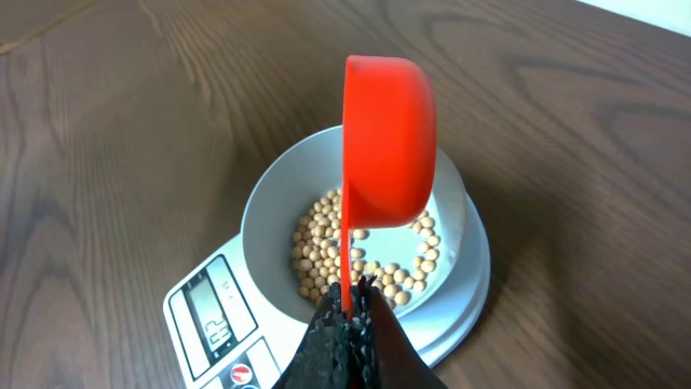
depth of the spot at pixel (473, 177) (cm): 27
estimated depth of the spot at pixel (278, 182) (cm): 21
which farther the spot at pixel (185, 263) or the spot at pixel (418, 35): spot at pixel (418, 35)
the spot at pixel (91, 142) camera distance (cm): 43
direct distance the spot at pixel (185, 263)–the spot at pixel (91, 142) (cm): 25
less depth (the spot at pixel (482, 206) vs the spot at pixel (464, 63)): spot at pixel (482, 206)
